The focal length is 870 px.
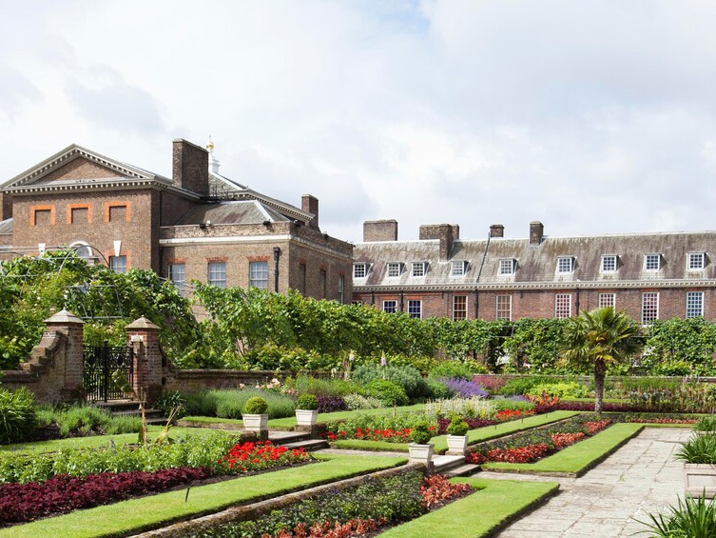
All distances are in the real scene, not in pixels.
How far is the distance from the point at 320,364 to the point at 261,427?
14484mm

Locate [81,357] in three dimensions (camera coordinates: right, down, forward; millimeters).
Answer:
(-5268, 1684, 16434)

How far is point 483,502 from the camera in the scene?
1118 centimetres

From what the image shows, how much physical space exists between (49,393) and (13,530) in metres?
8.27

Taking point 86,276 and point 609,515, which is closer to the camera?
point 609,515

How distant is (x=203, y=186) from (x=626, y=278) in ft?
78.4

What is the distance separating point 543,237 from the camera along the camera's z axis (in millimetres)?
52184

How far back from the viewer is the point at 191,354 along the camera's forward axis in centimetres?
2292

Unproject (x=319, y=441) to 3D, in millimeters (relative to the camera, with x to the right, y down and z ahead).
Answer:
(-712, 3221, 16225)

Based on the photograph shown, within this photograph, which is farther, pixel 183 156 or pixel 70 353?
pixel 183 156

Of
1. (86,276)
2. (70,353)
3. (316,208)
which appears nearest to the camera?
(70,353)

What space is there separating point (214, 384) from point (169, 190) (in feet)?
61.1

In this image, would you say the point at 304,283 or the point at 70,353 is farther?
the point at 304,283

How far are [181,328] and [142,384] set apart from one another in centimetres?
649

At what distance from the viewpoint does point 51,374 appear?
1576cm

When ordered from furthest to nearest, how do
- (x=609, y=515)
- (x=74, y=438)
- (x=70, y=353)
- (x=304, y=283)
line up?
(x=304, y=283) → (x=70, y=353) → (x=74, y=438) → (x=609, y=515)

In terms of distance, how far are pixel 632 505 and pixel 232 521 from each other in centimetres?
575

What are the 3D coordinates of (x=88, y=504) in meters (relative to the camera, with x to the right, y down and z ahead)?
(-2.89, 2.52, 9.26)

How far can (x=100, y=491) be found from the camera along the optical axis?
9.54 m

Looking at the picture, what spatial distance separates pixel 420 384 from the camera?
92.7ft

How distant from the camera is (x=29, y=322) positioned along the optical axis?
1791 centimetres

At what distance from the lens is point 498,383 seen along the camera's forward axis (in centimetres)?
3654

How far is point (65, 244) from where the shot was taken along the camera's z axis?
125ft
